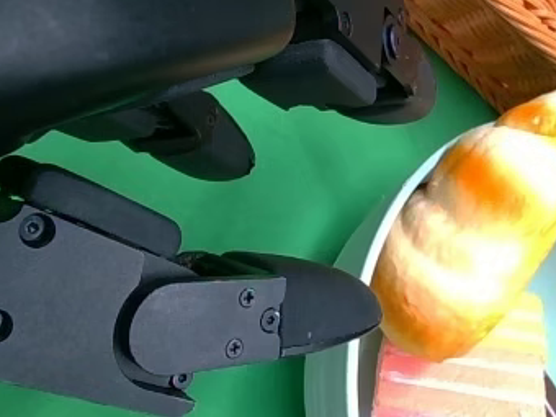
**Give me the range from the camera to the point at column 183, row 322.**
The camera is 4.6 in from the point at column 183, row 322.

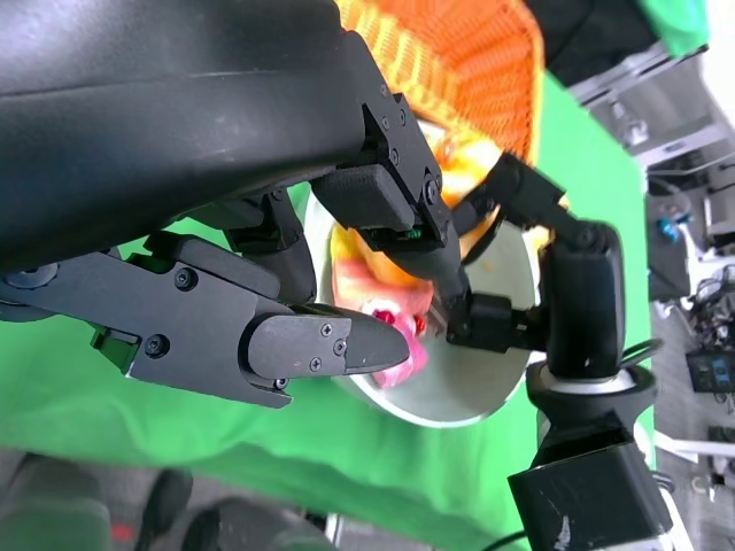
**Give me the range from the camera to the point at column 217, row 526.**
The camera is 22.0 in from the point at column 217, row 526.

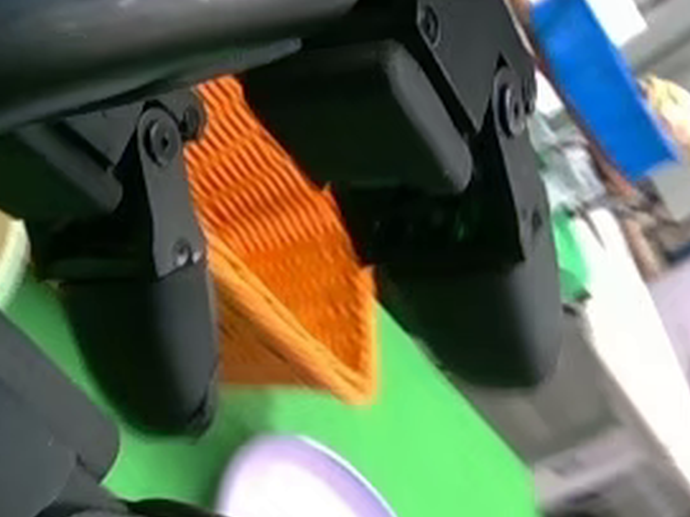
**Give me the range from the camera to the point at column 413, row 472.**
The camera is 27.6 in from the point at column 413, row 472.

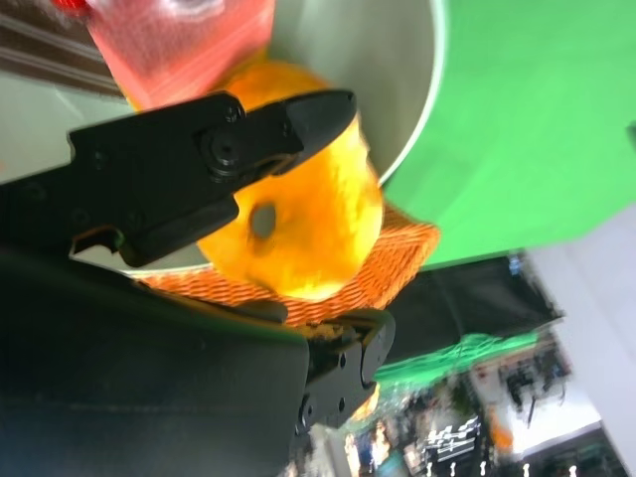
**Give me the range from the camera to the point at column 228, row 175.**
The camera is 4.1 in from the point at column 228, row 175.

